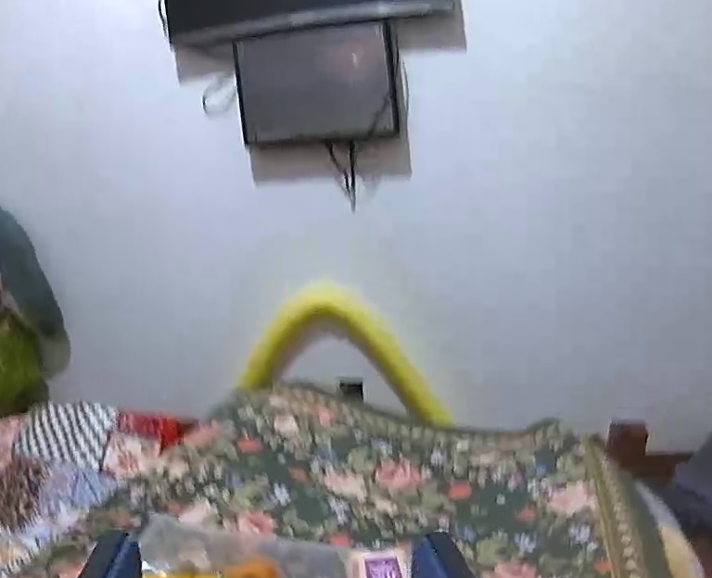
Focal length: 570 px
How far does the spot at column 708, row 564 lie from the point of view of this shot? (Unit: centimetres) 111 centimetres
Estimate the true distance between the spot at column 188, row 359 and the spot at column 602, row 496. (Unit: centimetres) 136 centimetres
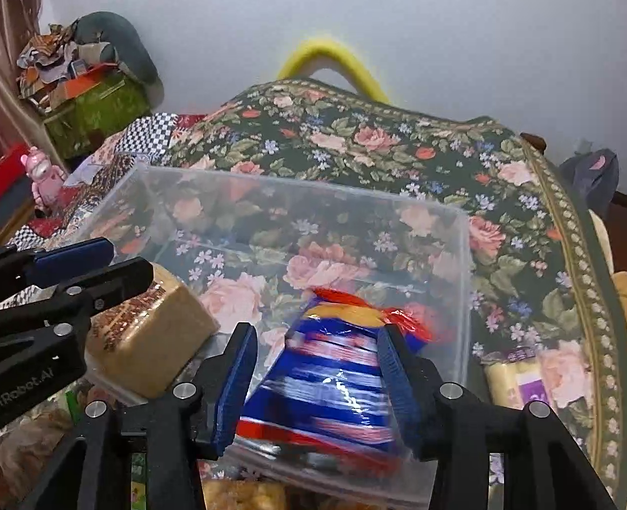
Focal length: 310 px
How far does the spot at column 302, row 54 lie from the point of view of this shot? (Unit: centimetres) 109 centimetres
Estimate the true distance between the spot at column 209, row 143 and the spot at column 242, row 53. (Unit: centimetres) 106 centimetres
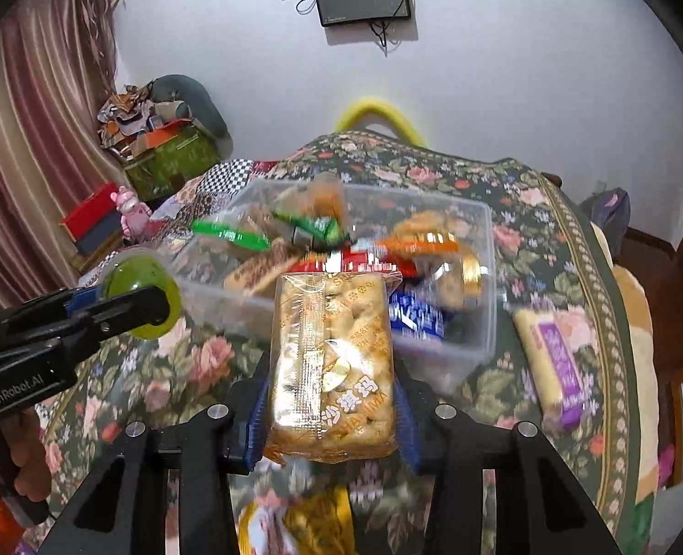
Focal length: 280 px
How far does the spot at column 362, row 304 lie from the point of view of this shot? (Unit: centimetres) 11 centimetres
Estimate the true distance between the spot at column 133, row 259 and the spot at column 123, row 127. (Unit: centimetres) 182 centimetres
